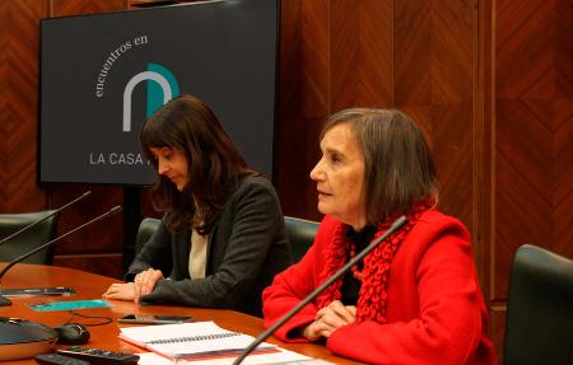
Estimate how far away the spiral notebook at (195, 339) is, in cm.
200.8
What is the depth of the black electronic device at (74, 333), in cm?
201.8
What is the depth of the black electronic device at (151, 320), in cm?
231.6
